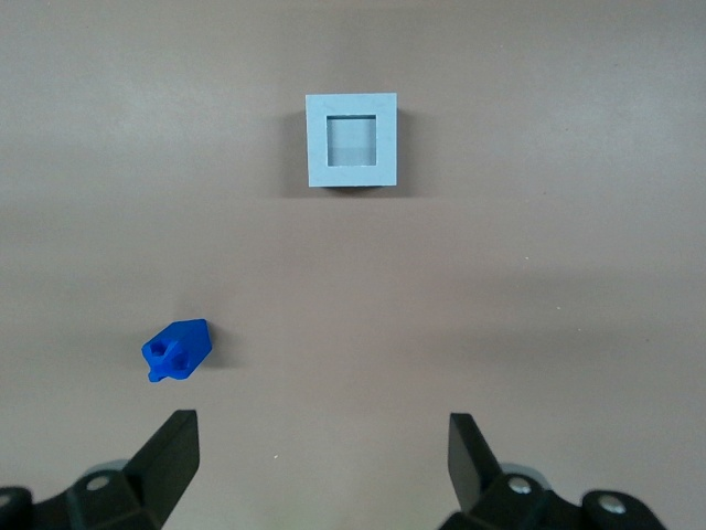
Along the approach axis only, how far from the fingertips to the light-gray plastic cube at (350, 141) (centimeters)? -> 30.3
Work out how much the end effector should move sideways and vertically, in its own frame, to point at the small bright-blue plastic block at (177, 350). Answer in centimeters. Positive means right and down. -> -19.5, 8.3
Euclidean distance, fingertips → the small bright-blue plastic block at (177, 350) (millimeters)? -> 377
